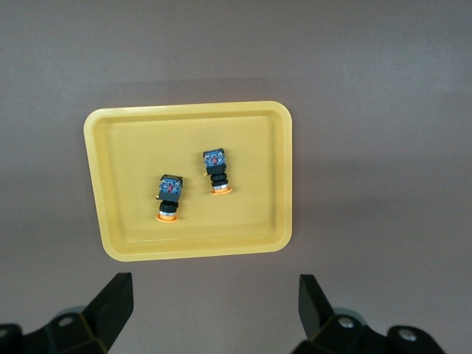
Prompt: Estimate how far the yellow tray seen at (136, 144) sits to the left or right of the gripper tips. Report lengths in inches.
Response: left: 6.2 inches

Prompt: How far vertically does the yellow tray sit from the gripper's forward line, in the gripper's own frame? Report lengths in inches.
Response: up: 3.1 inches

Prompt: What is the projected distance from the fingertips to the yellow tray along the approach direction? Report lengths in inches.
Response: 13.2 inches

